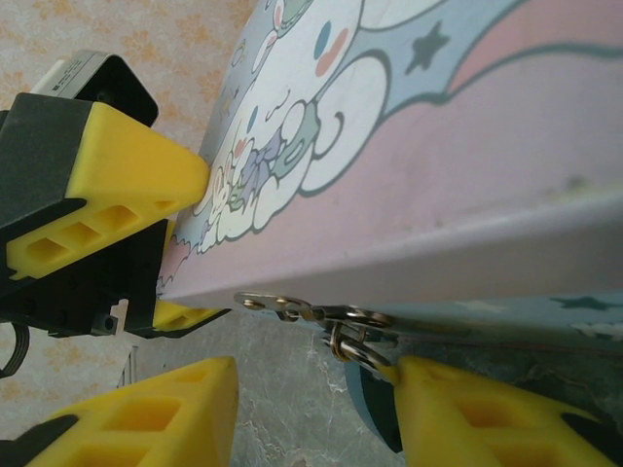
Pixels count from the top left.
What is the distance between the camera and the lid located at (467, 126)? Use centimetres. Answer in JSON. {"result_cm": 3.0}
From the camera, how far is the silver hasp located at (282, 307)? Use centimetres. Answer in JSON. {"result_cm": 7.6}
Using depth, how far is the lid located at (467, 126) from the silver hasp located at (282, 307)? Use centimetres. Answer in JSON. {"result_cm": 5.5}
depth of the teal-blue padlock located at (372, 399)
Use centimetres. Answer in JSON. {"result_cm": 10.3}
